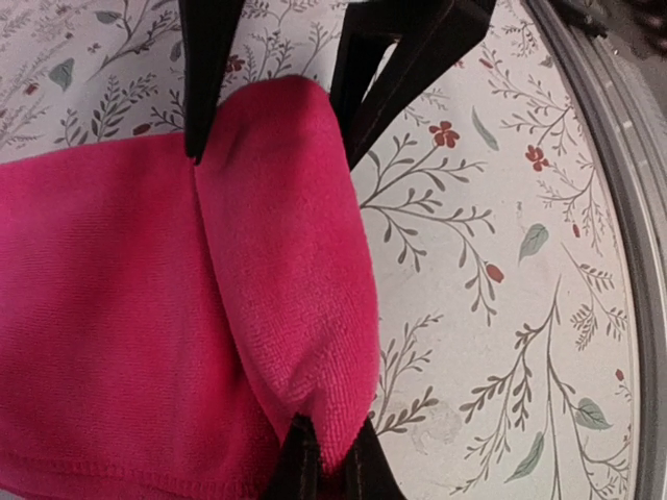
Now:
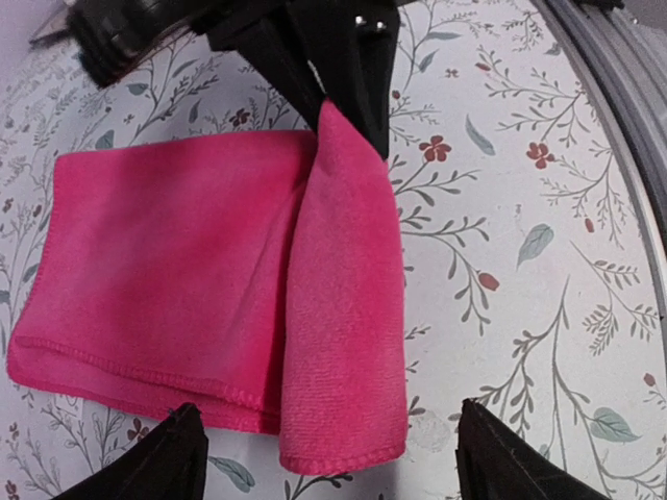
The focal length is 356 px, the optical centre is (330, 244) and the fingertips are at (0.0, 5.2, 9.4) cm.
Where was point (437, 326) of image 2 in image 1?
[449, 314]
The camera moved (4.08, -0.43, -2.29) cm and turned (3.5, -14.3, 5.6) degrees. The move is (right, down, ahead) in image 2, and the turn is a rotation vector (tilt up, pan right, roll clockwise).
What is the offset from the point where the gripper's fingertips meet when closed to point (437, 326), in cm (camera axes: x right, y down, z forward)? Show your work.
Same point in image 1: (449, 314)
Lens distortion: small
With the camera's turn undone = (449, 314) rotated by (-3.5, 14.3, -5.6) degrees = (571, 329)
Shift in x = 571 − 437 = 134 px
Pixels from centre = 571 − 330 = 241 px
Depth = (focal length × move right − pixels from centre × move ahead) / shift = (356 × 4.08 − 241 × (-2.29)) / 134 = (1452.48 − (-551.89)) / 134 = 2004.37 / 134 = 15.0 cm
Right of the camera ≈ 4.7 cm
Down from the camera ≈ 3.6 cm
Offset = (right, down, depth) − fingertips = (4.7, 3.6, 15.0) − (0.0, 5.2, 9.4) = (4.7, -1.6, 5.6) cm
Between the fingers? no
